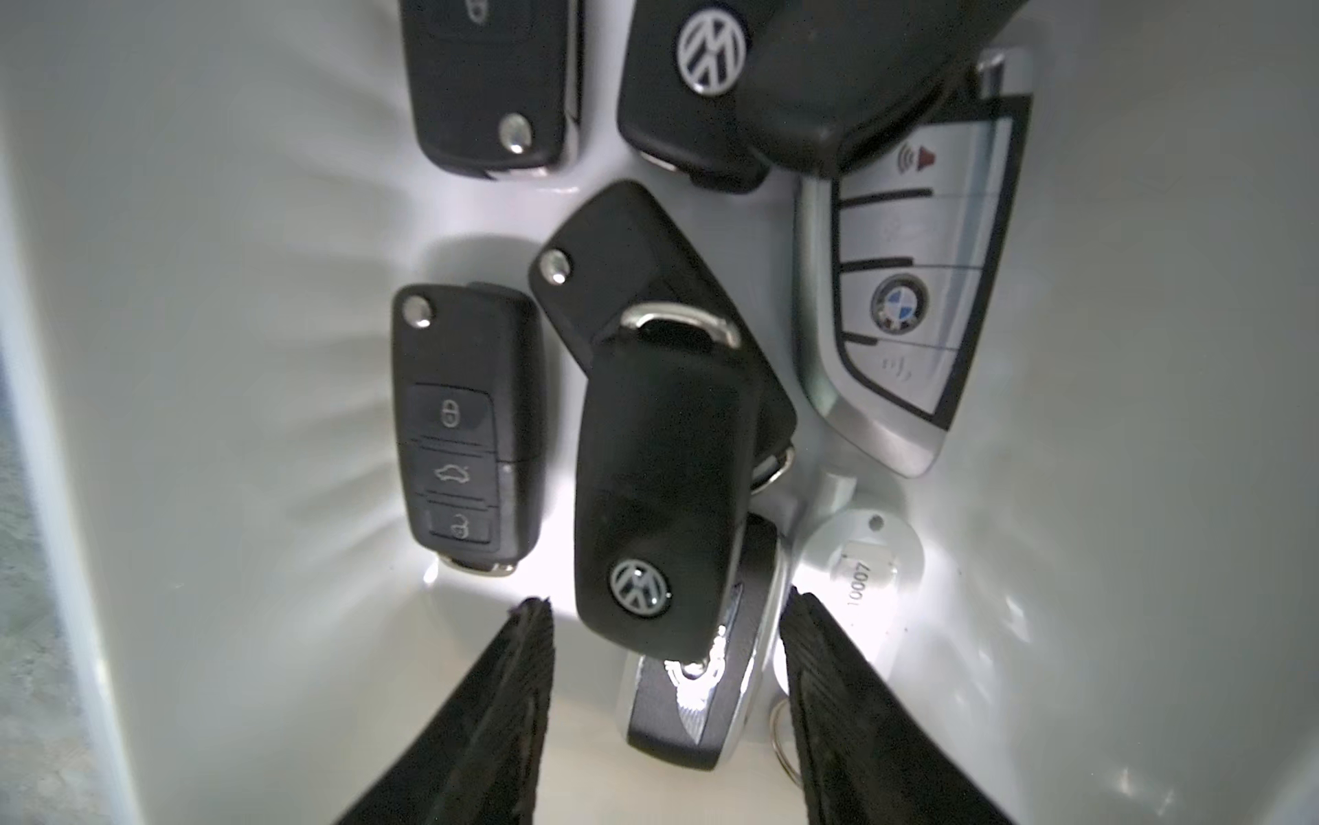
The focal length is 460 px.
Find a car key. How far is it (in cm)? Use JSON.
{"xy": [469, 353], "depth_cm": 11.2}
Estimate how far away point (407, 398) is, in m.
0.115
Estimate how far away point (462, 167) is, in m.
0.103
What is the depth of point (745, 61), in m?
0.096
